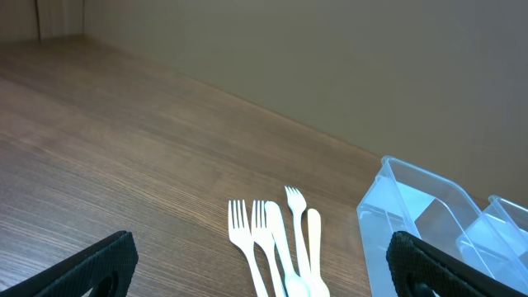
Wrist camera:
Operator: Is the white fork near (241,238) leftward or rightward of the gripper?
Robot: left
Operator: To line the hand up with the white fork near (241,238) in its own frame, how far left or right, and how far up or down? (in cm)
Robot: 2.6 cm to the left, 15.3 cm down
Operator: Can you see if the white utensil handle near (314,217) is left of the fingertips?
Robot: no
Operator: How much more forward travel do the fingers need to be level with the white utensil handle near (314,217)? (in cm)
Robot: 21.9 cm
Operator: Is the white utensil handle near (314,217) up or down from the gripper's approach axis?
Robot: down
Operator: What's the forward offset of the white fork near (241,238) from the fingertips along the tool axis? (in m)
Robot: 0.157 m
